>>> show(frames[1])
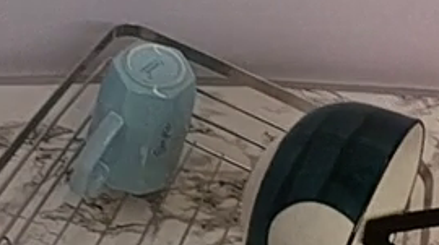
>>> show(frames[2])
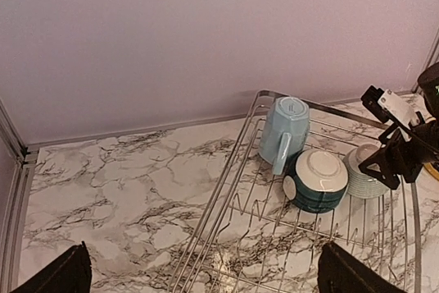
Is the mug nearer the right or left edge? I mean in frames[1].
left
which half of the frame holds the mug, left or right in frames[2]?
right
